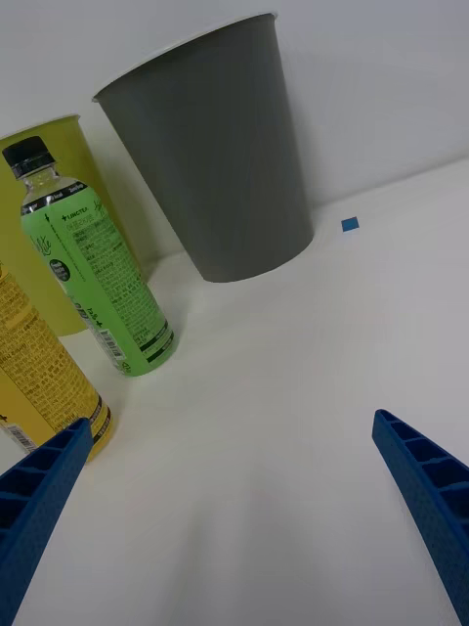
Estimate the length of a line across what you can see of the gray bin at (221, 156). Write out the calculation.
Actual size ≈ 22.8 cm
Opposite edges: (178, 45), (286, 260)
Size in pixels = √((286 − 178)² + (260 − 45)²) = 241 px
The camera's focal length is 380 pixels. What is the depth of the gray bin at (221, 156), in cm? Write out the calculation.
Depth = focal length × actual size / size in pixels = 380 × 22.8 / 241 = 36.0 cm
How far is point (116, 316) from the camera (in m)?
0.319
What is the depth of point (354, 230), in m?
0.443
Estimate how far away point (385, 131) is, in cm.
49.3
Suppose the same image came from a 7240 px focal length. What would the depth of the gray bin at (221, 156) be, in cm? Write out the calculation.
Depth = focal length × actual size / size in pixels = 7240 × 22.8 / 241 = 684.9 cm
